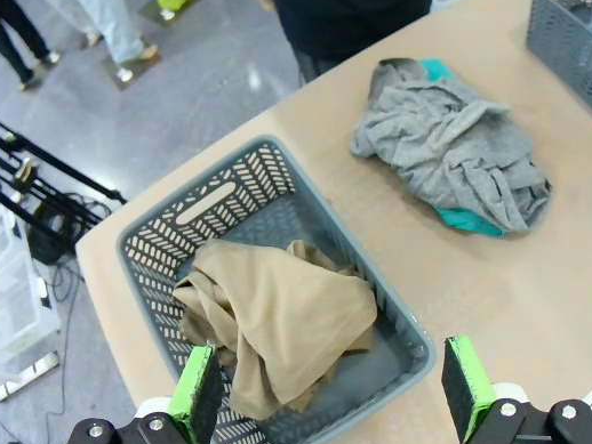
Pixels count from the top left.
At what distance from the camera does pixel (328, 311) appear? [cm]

37.3 centimetres

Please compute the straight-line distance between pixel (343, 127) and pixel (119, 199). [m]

1.355 metres

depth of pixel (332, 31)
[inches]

27.3 inches

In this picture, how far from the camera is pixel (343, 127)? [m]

0.578 metres

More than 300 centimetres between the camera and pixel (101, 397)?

no

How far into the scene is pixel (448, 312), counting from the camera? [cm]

45.7 centimetres

